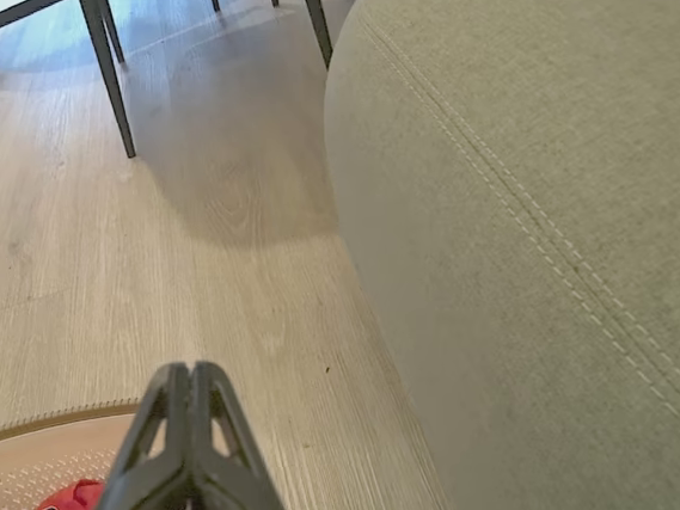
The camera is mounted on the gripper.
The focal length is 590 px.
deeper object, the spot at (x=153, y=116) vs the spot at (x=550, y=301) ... the spot at (x=153, y=116)
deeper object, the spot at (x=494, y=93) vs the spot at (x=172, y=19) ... the spot at (x=172, y=19)
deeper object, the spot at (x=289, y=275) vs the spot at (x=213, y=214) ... the spot at (x=213, y=214)
